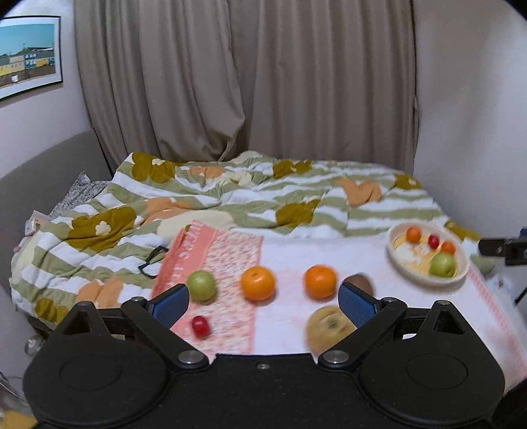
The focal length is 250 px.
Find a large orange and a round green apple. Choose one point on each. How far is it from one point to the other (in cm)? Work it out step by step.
Large orange: at (257, 280), depth: about 37.6 cm
Round green apple: at (200, 282), depth: about 38.0 cm
Offset in the image plane: about 9.1 cm
Depth offset = 38.0 - 37.6 = 0.4 cm
Distance = sqrt(offset in the image plane^2 + depth offset^2) = sqrt(9.1^2 + 0.4^2) = 9.1 cm
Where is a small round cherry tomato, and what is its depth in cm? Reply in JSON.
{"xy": [200, 325], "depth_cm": 33.2}
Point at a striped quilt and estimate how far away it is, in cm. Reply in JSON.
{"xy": [88, 255], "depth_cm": 76.3}
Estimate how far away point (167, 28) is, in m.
0.96
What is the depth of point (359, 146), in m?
1.47
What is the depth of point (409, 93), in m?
1.14
